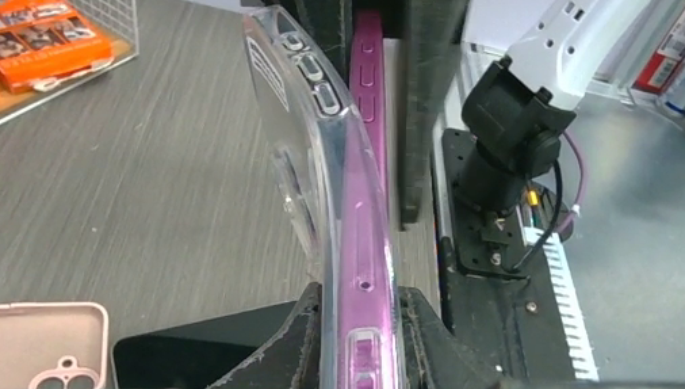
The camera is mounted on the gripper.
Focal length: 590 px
| closer: the surface at (141,10) or the surface at (502,198) | The surface at (502,198). |
| the surface at (666,16) depth beyond the surface at (413,107) | 61 cm. |
| Distance (the surface at (523,140), the surface at (117,366)) | 36 cm. |
| the surface at (666,16) / the surface at (106,23) distance | 70 cm. |
| the surface at (106,23) depth from viewpoint | 66 cm. |
| sensor-to-surface at (523,140) distance | 49 cm. |
| the surface at (117,366) observed depth | 40 cm. |
